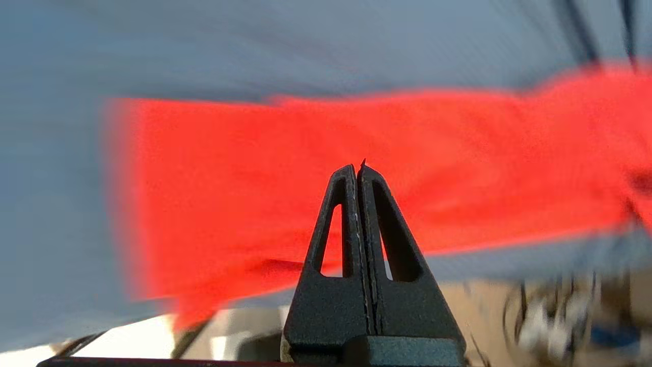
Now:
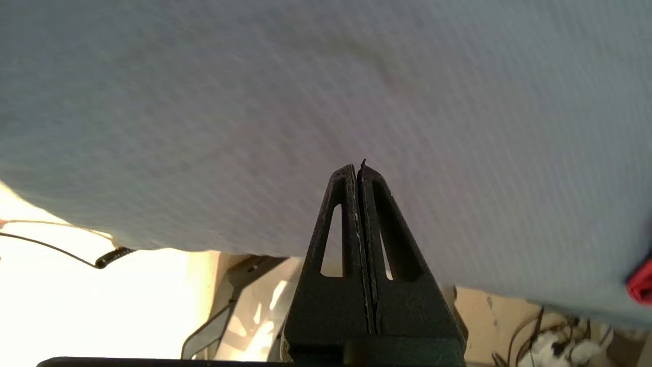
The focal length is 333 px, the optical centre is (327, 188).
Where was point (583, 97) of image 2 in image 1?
[337, 96]
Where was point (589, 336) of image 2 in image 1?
[576, 289]
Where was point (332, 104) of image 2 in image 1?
[52, 184]
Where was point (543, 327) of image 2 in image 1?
[529, 293]
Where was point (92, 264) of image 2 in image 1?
out of view
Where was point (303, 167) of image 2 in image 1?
[53, 248]
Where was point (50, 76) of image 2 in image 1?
out of view
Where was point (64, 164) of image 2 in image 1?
out of view
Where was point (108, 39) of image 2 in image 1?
out of view
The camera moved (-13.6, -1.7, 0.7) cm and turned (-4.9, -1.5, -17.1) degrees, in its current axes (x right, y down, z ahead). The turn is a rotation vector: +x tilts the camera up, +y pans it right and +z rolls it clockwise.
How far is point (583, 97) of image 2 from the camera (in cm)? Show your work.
In image 1: (337, 96)
Lens distortion: small
Without the rotation = (337, 96) rotated by (4.9, 1.5, 17.1) degrees = (378, 73)
Parallax in x = 378 - 583 = -205 px
Pixels from centre = 378 - 327 = 51 px
Depth = (focal length * move right - pixels from centre * move ahead) / parallax = (333 * (-13.6) - 51 * 0.7) / (-205) = (-4528.8 - 35.7) / (-205) = -4564.5 / (-205) = 22.3 cm
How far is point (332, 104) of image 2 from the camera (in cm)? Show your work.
In image 1: (52, 184)
Lens distortion: small
Without the rotation = (52, 184) rotated by (4.9, 1.5, 17.1) degrees = (80, 77)
Parallax in x = 80 - 332 = -252 px
Pixels from centre = 80 - 327 = -247 px
Depth = (focal length * move right - pixels from centre * move ahead) / parallax = (333 * (-13.6) - (-247) * 0.7) / (-252) = (-4528.8 - (-172.9)) / (-252) = -4355.9 / (-252) = 17.3 cm
